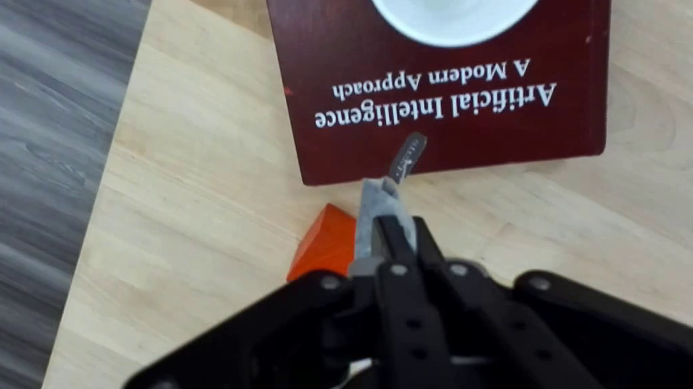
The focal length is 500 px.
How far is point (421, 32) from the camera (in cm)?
22.1
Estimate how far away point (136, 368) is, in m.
0.49
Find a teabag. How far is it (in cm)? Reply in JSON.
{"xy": [374, 204], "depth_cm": 18.3}
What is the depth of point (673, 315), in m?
0.38
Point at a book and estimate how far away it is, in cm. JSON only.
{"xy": [343, 156], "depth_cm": 33.7}
